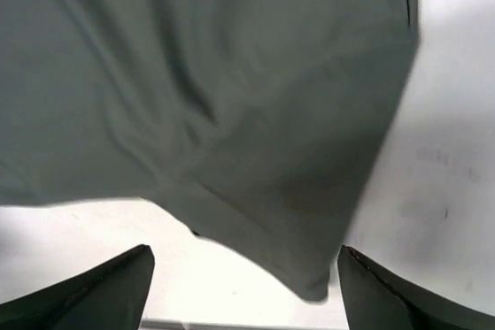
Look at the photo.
Q: How far laterally do the gripper fingers have to travel to be aligned with the fabric at (240,112)? Measure in inches.
A: Left by 0.2 inches
Q: Determine the axial distance between the fingertips and the fabric at (240,112). Measure in inches.
A: 3.4 inches
